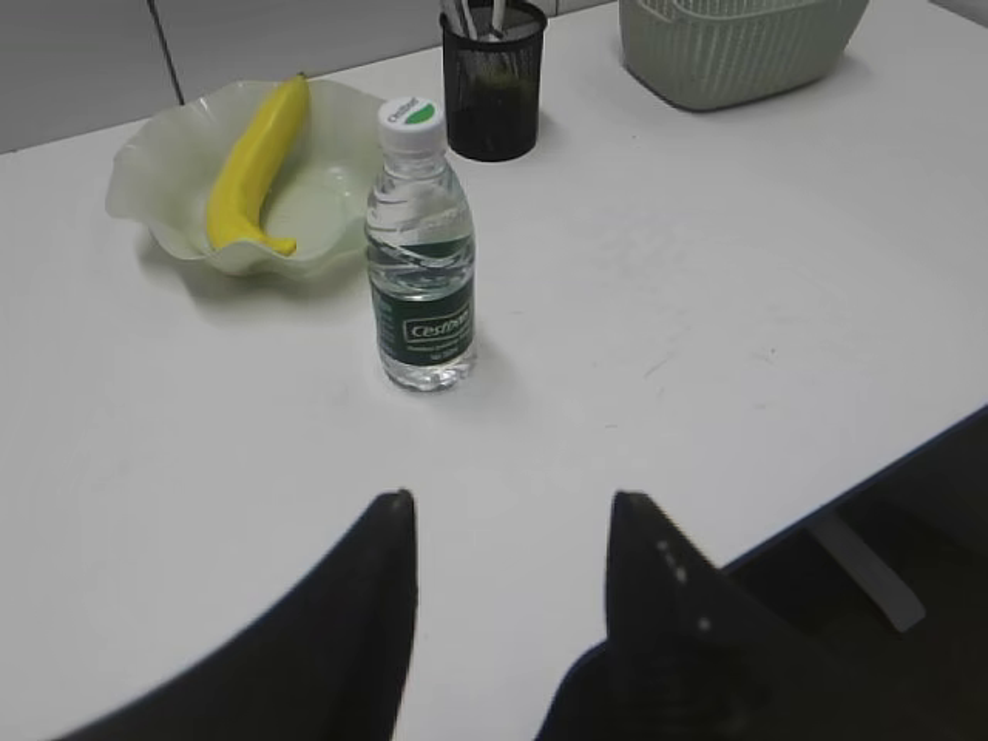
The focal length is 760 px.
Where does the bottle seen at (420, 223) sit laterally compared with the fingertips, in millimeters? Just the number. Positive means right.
-40

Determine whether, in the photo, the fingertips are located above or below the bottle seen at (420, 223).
below

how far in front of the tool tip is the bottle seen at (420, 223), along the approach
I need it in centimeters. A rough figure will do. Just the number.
26

